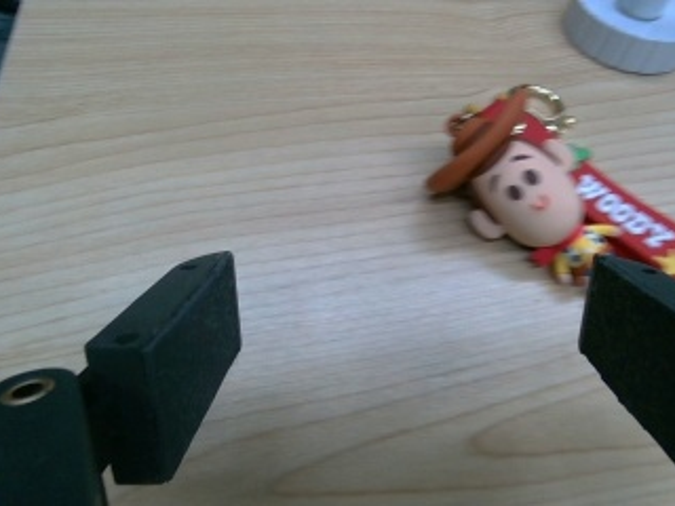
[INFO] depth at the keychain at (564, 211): 12.9 cm
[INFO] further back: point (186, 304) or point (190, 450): point (190, 450)
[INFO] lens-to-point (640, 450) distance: 11.3 cm
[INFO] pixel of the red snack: not in frame
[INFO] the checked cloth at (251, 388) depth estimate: not in the image
